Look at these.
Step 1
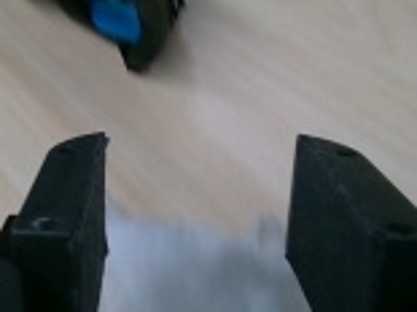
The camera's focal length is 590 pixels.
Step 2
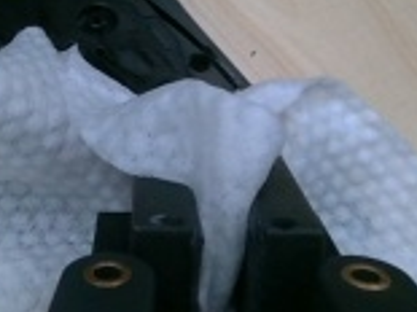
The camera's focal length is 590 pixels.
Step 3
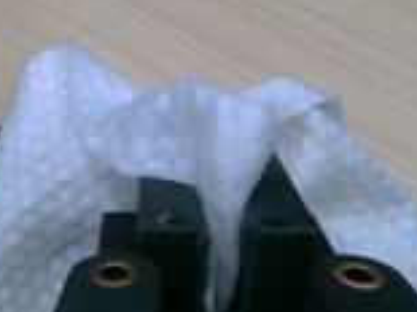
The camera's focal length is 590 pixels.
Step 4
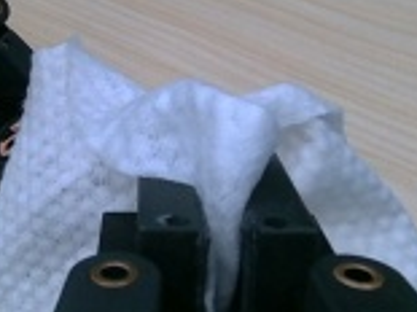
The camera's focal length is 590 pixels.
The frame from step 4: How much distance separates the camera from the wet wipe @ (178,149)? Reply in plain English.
Around 9.2 centimetres.
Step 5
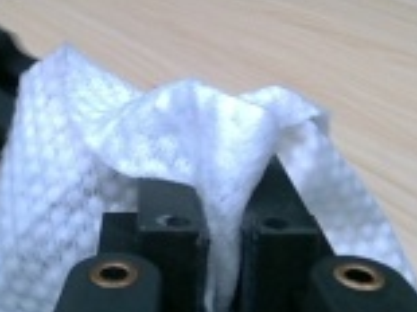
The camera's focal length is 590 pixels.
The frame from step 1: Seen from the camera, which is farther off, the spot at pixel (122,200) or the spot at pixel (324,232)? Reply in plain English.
The spot at pixel (122,200), by depth.
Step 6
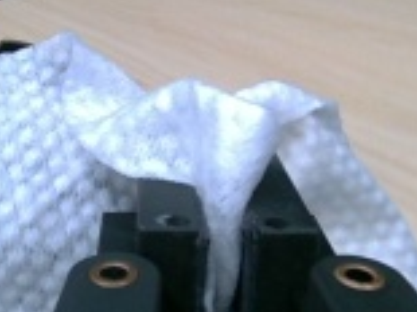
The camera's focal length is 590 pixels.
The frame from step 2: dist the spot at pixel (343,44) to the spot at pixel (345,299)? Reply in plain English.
Looks like 13.9 centimetres.
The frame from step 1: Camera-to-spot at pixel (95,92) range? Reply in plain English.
About 20.5 centimetres from the camera.
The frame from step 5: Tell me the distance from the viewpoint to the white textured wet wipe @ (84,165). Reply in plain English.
Depth: 9.6 centimetres.
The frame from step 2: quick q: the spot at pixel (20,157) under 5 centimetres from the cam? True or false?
false
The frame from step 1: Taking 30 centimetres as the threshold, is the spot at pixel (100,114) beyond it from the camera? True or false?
false
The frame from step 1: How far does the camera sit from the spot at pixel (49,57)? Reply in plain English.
Its depth is about 21.4 centimetres.
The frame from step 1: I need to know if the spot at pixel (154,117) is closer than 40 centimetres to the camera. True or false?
true
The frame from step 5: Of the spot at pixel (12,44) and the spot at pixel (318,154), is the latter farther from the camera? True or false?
false
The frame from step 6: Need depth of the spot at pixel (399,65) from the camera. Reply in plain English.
Somewhere near 39.7 centimetres.
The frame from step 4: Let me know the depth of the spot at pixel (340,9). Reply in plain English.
28.7 centimetres, roughly.
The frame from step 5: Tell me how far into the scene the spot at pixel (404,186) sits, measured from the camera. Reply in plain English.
The spot at pixel (404,186) sits about 33.0 centimetres away.
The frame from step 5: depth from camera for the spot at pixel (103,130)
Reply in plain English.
9.7 centimetres, roughly.
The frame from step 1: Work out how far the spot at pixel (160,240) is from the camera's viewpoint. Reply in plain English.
Close to 17.5 centimetres.
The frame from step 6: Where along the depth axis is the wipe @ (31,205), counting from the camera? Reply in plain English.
Estimated at 9.3 centimetres.
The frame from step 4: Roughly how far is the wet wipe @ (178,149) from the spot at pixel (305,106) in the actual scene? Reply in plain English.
Around 2.2 centimetres, point to point.
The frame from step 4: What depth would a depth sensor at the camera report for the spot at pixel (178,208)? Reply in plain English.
I'd estimate 8.2 centimetres.
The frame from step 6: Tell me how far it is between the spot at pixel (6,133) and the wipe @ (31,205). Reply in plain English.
Just about 1.4 centimetres.
